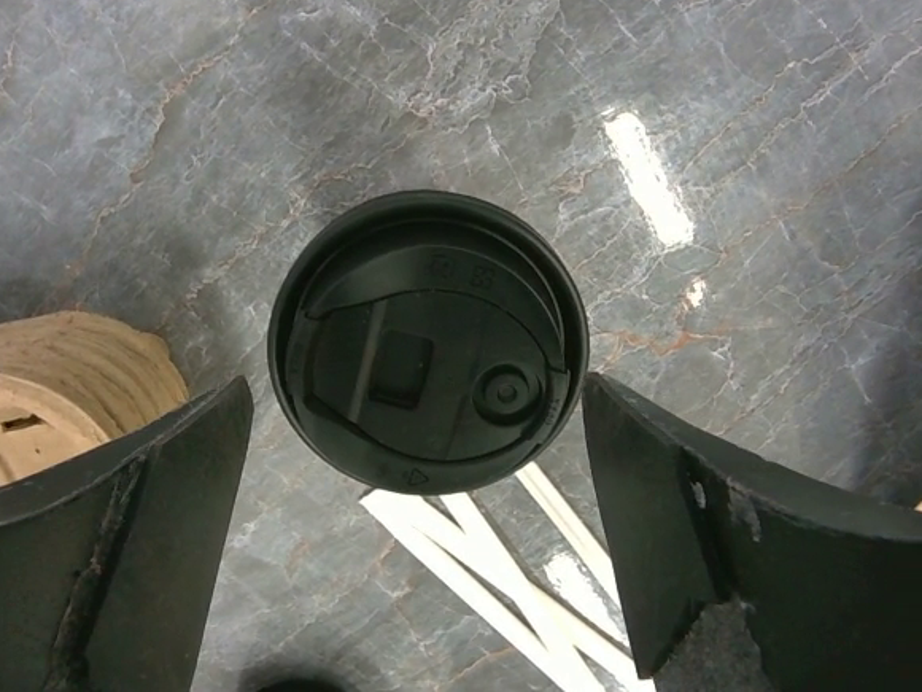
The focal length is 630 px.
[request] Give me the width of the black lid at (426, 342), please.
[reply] 8.6 cm.
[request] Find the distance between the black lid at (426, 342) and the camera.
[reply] 15.9 cm.
